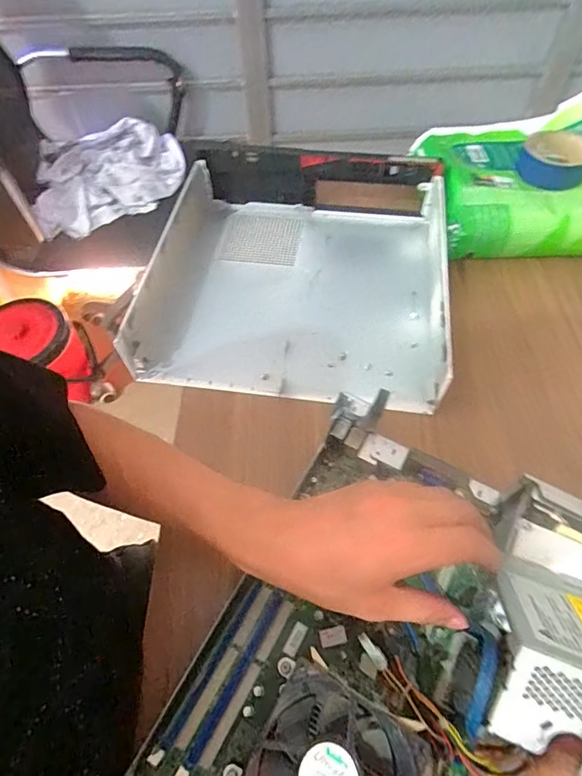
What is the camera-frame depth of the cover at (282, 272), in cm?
54.4
